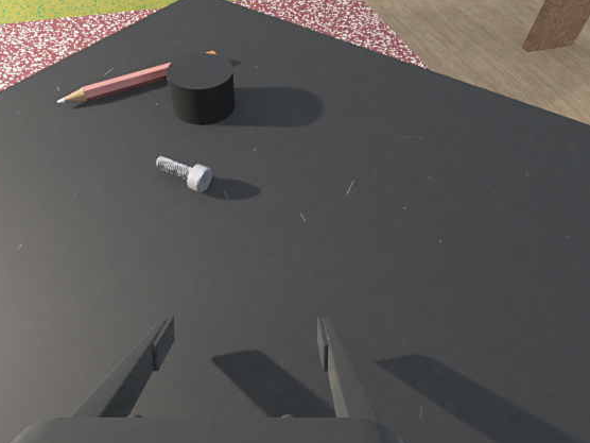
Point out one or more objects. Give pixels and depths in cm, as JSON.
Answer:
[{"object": "pencil", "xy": [119, 84], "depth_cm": 29.0}, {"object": "bolt", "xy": [193, 175], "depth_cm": 23.1}, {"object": "cylinder", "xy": [202, 88], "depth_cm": 25.7}]

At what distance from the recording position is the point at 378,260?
0.720 feet

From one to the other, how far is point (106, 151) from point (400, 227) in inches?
7.30

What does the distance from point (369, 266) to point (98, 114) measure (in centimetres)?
20.9

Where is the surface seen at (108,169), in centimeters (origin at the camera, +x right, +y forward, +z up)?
(-11.3, 24.9, 3.2)

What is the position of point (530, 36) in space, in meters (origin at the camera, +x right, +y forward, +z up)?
(1.168, 2.062, 0.920)

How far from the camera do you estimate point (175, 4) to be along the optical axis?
385 millimetres

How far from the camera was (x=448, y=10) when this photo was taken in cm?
235.4

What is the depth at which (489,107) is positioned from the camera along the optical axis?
1.011 ft

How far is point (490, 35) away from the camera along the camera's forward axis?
2189 millimetres

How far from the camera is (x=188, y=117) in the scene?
0.275 m

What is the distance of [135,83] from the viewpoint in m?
0.295

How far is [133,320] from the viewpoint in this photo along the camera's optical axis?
0.192m

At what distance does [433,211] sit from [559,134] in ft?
0.423

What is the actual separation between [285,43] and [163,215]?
0.669ft
